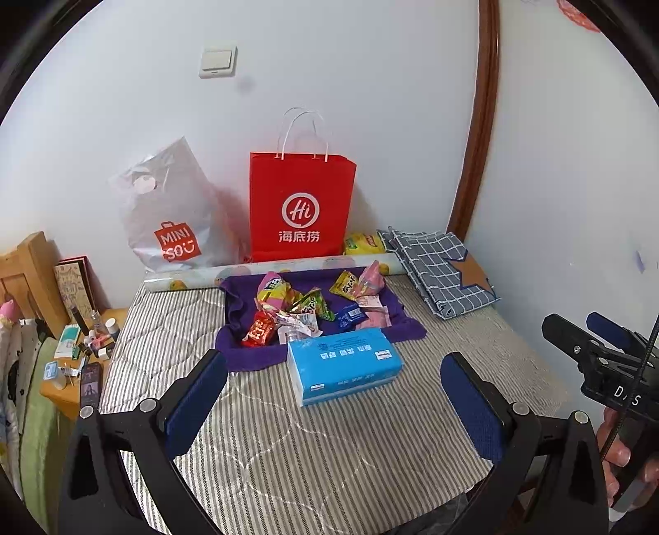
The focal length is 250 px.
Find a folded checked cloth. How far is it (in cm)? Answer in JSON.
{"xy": [440, 276], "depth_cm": 63.1}
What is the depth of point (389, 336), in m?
0.46
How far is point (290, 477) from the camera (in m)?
0.24
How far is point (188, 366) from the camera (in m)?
0.35
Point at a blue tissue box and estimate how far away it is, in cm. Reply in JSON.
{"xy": [344, 364], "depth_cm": 34.1}
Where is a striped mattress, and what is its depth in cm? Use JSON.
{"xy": [329, 444], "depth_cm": 29.0}
